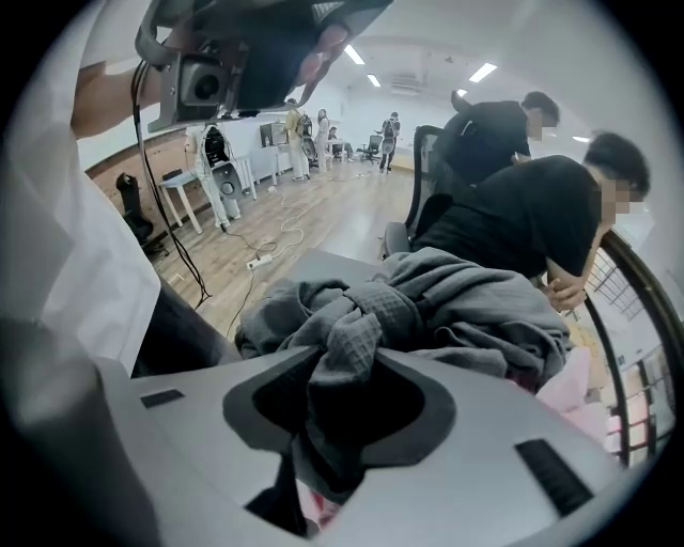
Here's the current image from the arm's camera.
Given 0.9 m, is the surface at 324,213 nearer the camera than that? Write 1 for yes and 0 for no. 0
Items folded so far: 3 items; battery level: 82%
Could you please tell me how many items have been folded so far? So far, 3 items have been folded.
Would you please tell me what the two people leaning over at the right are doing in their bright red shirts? Their shirts are black, not red; they're leaning forward.
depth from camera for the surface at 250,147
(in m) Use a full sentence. The depth of the surface at 250,147 is 2.31 m.
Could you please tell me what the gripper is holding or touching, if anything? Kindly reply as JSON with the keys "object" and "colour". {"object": "bunched-up fabric", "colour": "grey"}
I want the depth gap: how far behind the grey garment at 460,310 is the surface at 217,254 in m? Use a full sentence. Subtracting the depth of the grey garment at 460,310 from that of the surface at 217,254 gives 1.21 m.
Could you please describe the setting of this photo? It is a bright indoor room with white walls, a wood-look floor, and several people and desks.
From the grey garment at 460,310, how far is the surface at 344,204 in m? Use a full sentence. A straight line from the grey garment at 460,310 to the surface at 344,204 would be 2.31 m long.
